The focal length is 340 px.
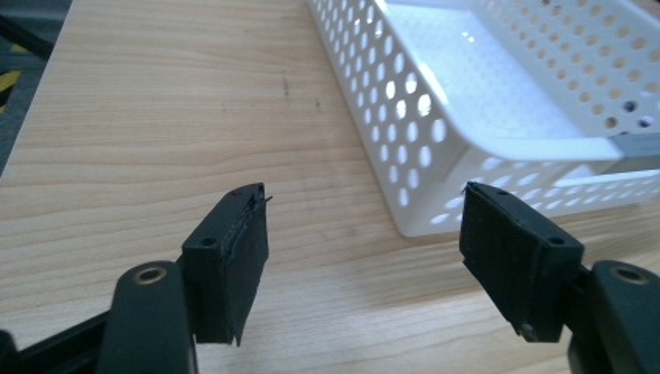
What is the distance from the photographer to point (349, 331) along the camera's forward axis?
0.149 m

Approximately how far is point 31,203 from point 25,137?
1.81 inches

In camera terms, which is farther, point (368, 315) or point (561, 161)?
point (368, 315)

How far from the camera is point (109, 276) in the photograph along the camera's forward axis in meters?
0.145

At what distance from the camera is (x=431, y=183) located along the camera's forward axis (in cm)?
14.4

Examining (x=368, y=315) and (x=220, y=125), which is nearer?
(x=368, y=315)

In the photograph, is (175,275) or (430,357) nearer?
(175,275)

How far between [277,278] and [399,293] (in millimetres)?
59

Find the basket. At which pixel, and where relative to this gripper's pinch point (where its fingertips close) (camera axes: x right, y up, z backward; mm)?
[435,164], offset (34, 17, -26)

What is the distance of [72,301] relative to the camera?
136 millimetres

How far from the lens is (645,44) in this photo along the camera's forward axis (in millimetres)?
230

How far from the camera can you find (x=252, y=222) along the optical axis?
0.086 meters

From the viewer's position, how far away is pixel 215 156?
0.193 metres

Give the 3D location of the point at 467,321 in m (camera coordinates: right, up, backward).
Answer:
(0.066, -0.064, -0.161)

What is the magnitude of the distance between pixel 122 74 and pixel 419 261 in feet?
0.723

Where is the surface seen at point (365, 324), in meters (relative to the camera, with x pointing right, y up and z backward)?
(0.016, -0.062, -0.152)

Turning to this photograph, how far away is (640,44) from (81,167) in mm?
358

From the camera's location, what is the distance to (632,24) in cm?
23.6
